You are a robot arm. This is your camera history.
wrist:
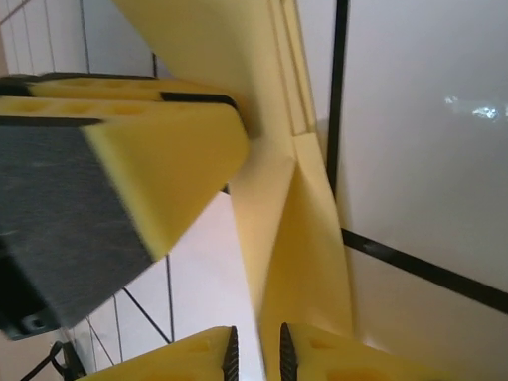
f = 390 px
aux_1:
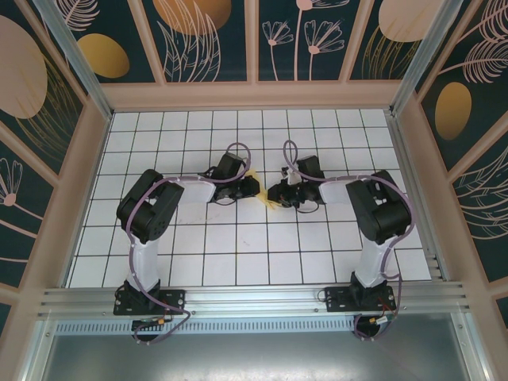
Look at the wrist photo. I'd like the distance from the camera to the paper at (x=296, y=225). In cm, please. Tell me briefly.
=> It's 10.5 centimetres away.
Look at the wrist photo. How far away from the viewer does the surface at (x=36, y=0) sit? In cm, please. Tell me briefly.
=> Around 32.7 centimetres.
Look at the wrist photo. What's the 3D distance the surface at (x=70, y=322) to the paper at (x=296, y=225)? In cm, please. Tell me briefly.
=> Looks like 6.4 centimetres.
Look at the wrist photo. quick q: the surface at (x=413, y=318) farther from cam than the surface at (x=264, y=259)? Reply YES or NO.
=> NO
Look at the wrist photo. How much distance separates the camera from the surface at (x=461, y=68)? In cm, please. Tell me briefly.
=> 6.7 centimetres from the camera.
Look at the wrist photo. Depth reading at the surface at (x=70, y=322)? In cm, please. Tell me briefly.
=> About 9.9 centimetres.
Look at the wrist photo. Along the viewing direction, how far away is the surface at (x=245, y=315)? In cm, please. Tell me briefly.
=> Estimated at 14.0 centimetres.
